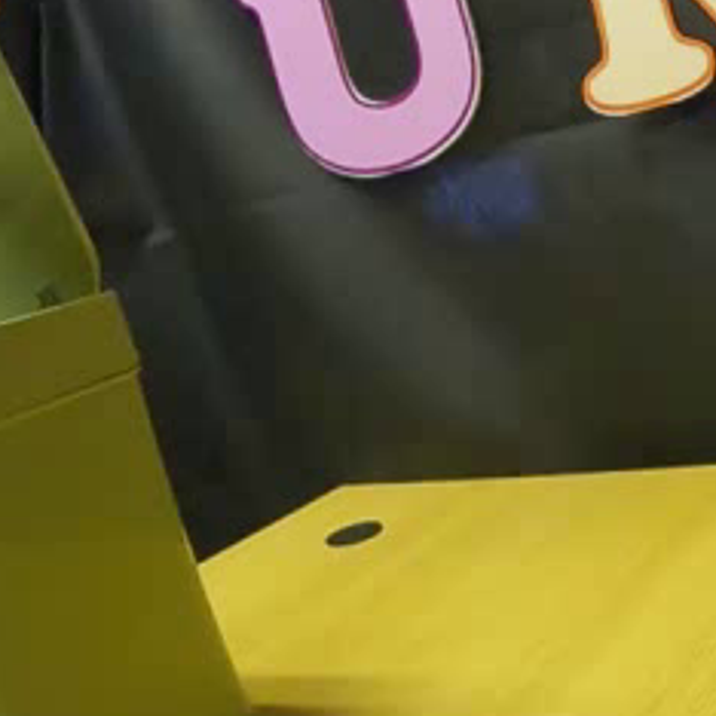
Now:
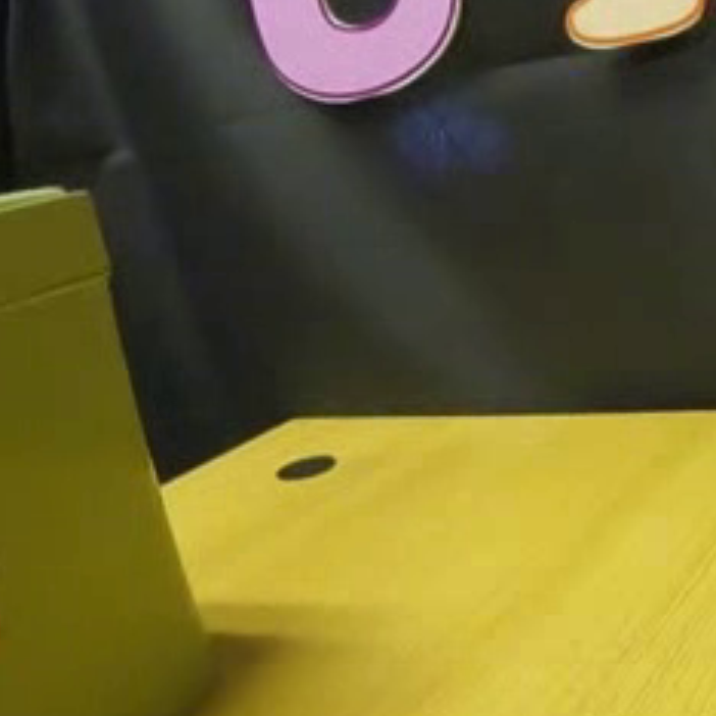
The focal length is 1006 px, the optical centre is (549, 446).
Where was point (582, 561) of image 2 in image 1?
[620, 614]
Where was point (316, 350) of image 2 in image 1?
[360, 419]
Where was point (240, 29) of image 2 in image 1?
[268, 108]
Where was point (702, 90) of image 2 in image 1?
out of view
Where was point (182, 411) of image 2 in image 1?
[228, 485]
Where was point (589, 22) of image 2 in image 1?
[604, 90]
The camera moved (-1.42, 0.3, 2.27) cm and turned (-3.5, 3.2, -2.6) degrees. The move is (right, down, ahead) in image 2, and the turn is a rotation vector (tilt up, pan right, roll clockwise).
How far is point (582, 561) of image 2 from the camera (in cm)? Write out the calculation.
Match in image 1: (620, 614)
Lens distortion: too large to triangulate
Depth by eye ≈ 53.3 cm
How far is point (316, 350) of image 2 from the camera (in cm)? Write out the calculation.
Match in image 1: (360, 419)
Lens distortion: too large to triangulate
Depth by eye ≈ 98.5 cm
